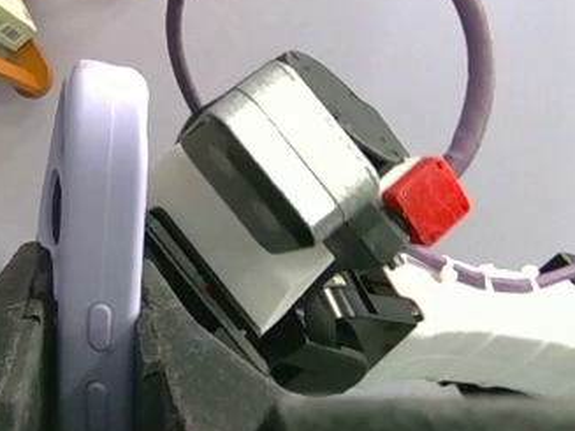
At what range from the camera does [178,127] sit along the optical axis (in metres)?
0.76

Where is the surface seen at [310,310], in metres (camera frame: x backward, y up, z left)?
(-0.317, -0.038, -0.007)

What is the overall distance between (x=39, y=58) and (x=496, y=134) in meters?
0.44

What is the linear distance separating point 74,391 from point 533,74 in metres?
0.72

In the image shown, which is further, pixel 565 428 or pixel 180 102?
pixel 180 102

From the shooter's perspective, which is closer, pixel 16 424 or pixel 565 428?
pixel 565 428

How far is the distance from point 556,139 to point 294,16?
0.27 meters

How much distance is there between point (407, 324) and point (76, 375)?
266mm

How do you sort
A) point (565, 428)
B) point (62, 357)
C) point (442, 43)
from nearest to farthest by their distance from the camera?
point (565, 428), point (62, 357), point (442, 43)

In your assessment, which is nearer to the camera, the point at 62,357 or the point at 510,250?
the point at 62,357

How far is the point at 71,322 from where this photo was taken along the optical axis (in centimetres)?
10.4

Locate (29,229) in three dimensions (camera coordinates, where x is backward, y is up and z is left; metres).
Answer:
(-0.773, -0.016, 0.272)

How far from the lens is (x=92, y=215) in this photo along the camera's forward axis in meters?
0.10

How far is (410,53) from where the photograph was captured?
0.76m

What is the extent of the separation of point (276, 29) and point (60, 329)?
0.68 m

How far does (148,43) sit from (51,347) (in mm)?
680

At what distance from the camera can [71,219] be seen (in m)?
0.10

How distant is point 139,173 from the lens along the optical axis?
0.11 meters

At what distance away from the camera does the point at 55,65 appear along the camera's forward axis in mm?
747

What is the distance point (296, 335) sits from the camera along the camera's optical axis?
0.31 m

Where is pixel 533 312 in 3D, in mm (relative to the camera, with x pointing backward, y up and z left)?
(-446, -50, -125)

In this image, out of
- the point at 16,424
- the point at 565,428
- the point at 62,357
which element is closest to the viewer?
the point at 565,428

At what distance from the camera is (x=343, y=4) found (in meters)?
0.74
